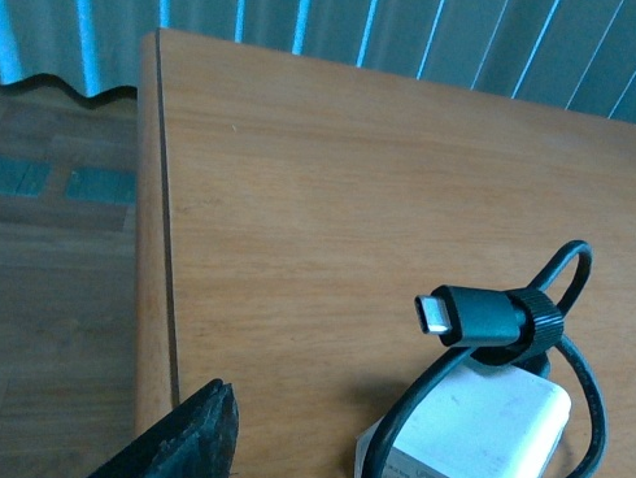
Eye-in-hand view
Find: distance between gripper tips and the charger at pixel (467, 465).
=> Approx. 2.9 cm
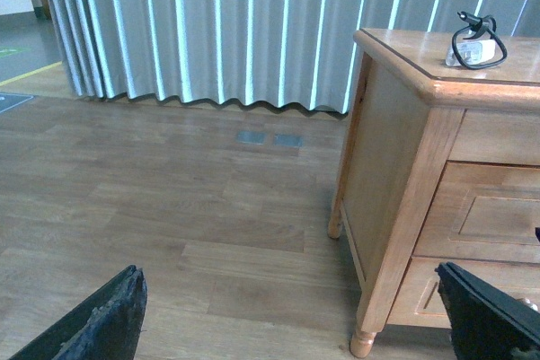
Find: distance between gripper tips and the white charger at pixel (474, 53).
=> Approx. 43.6 cm
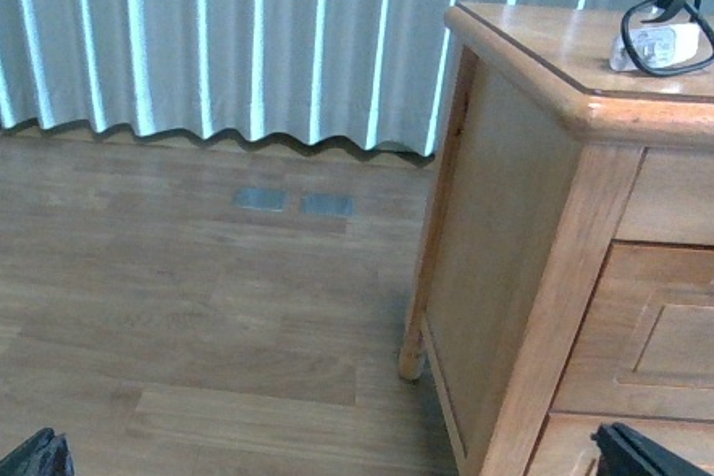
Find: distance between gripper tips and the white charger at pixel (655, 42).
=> Approx. 43.7 cm
